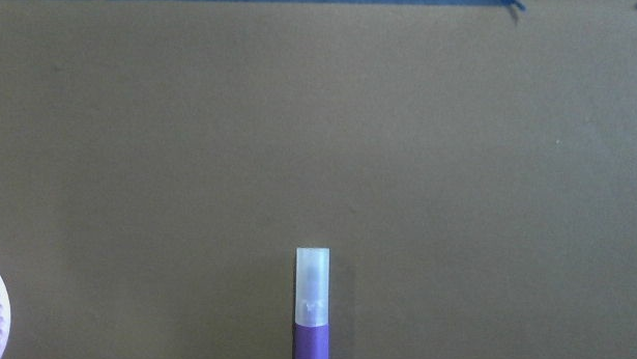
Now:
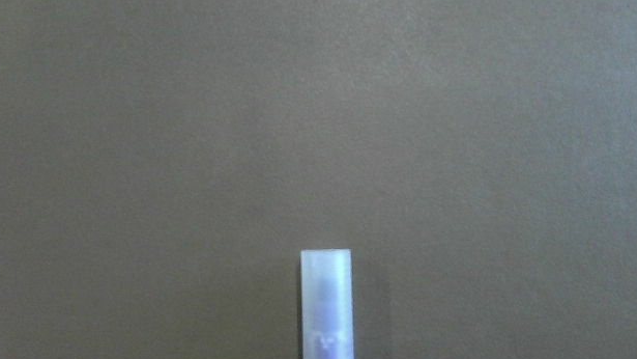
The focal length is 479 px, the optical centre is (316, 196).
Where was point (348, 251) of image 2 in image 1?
[328, 250]
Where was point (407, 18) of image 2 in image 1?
[377, 91]
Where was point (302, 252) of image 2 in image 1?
[298, 249]
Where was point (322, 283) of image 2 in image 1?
[310, 269]
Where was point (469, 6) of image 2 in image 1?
[421, 84]
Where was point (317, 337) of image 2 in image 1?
[304, 303]
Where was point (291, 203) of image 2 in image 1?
[292, 216]
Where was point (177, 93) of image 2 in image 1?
[220, 139]
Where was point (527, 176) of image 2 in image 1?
[453, 204]
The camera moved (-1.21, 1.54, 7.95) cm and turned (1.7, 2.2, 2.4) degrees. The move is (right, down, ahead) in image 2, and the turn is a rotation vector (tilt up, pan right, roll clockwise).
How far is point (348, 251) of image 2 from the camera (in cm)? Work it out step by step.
In image 1: (328, 250)
Lens distortion: small
With the camera's turn undone = (328, 250) rotated by (-1.7, -2.2, -2.4) degrees = (312, 264)
Shift in x = 312 - 348 = -36 px
Pixels from centre = 312 - 316 = -4 px
Depth = (focal length * move right - pixels from centre * move ahead) / shift = (479 * (-1.21) - (-4) * 7.95) / (-36) = (-579.59 - (-31.8)) / (-36) = -547.79 / (-36) = 15.2 cm
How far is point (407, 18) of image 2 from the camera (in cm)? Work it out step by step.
In image 1: (377, 91)
Lens distortion: small
With the camera's turn undone = (377, 91) rotated by (-1.7, -2.2, -2.4) degrees = (354, 104)
Shift in y = 104 - 18 = 86 px
Pixels from centre = 104 - 196 = -92 px
Depth = (focal length * move down - pixels from centre * move ahead) / shift = (479 * 1.54 - (-92) * 7.95) / 86 = (737.66 - (-731.4)) / 86 = 1469.06 / 86 = 17.1 cm
